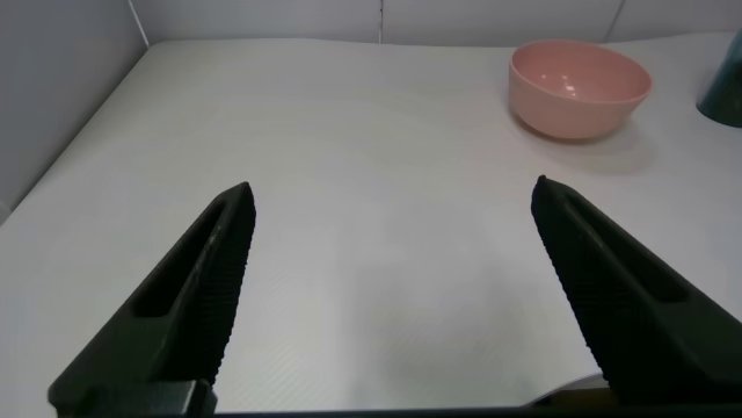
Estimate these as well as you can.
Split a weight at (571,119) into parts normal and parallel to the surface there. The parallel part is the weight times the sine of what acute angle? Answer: 70°
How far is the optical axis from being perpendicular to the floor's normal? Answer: 46°
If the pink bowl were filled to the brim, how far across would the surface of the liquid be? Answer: 13.4 cm
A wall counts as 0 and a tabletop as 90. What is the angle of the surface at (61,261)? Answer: 90°
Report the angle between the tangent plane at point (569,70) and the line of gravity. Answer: 14°
